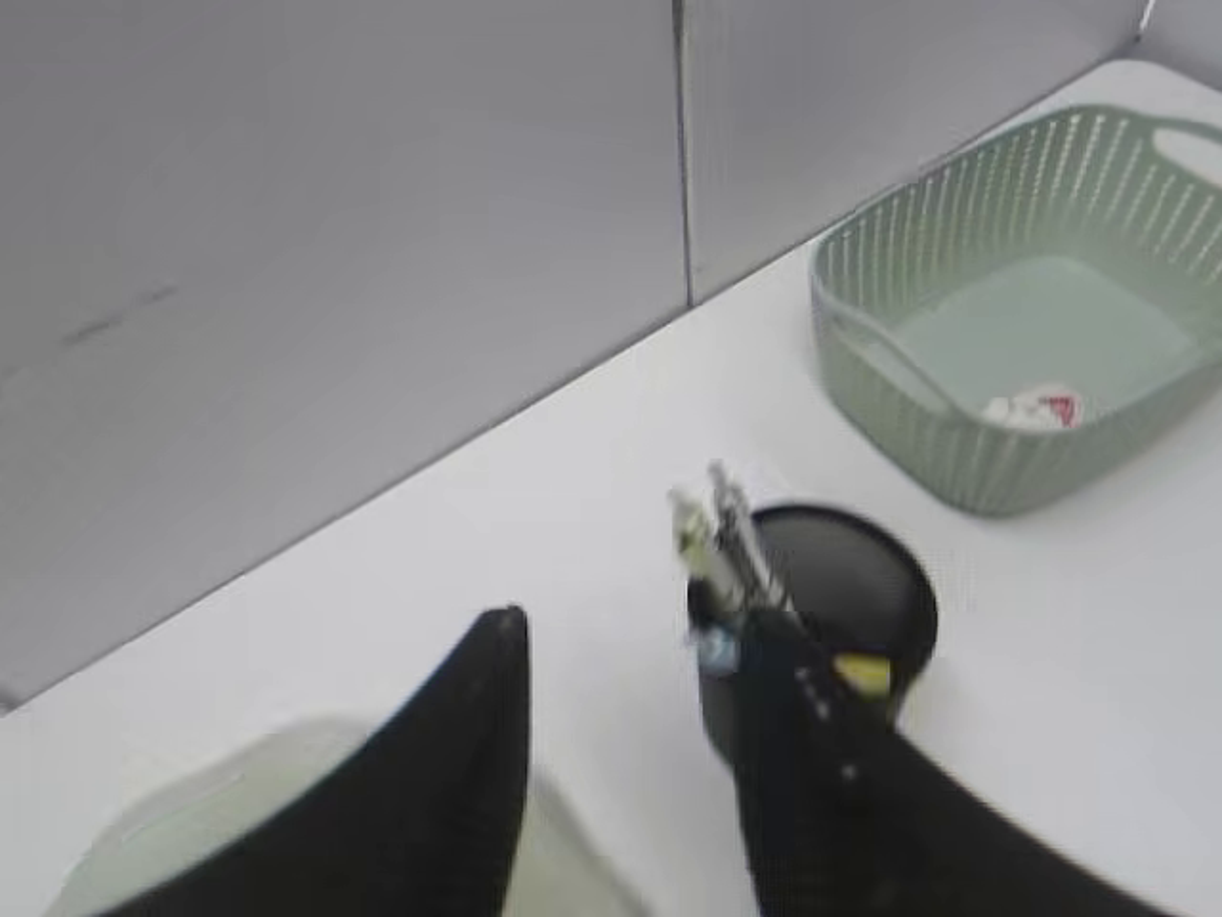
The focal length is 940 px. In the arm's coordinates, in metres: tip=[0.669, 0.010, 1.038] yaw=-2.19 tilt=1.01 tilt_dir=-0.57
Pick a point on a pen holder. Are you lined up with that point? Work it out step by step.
Pen holder: at (842, 591)
Going straight down, the gripper lands: below the image
Offset right in the image ≈ 0.064 m
Offset up in the image ≈ 0.108 m
Image right, in the arm's axes = (cos(yaw), sin(yaw)) = (cos(-2.19), sin(-2.19)) = (-0.580, -0.814)
Image up, in the arm's axes = (-sin(yaw), cos(yaw)) = (0.814, -0.580)
Move = offset right × image right + offset up × image up = 0.064 × (-0.580, -0.814) + 0.108 × (0.814, -0.580) = (0.051, -0.115) m
Target = tip + move = (0.669, 0.010) + (0.051, -0.115) = (0.720, -0.105) m
Length of the move = √(0.051² + (-0.115)²) = 0.126 m
Lined up (within 0.02 m)? 0.126 ≥ 0.02, so no
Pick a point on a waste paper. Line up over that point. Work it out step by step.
Waste paper: at (1032, 405)
Going straight down, the gripper lands: below the image
Offset right in the image ≈ 0.173 m
Offset up in the image ≈ 0.228 m
Image right, in the arm's axes = (cos(yaw), sin(yaw)) = (cos(-2.19), sin(-2.19)) = (-0.580, -0.814)
Image up, in the arm's axes = (-sin(yaw), cos(yaw)) = (0.814, -0.580)
Move = offset right × image right + offset up × image up = 0.173 × (-0.580, -0.814) + 0.228 × (0.814, -0.580) = (0.085, -0.273) m
Target = tip + move = (0.669, 0.010) + (0.085, -0.273) = (0.754, -0.263) m
Length of the move = √(0.085² + (-0.273)²) = 0.286 m
Lined up before the move (within 0.02 m)? 0.286 ≥ 0.02, so no
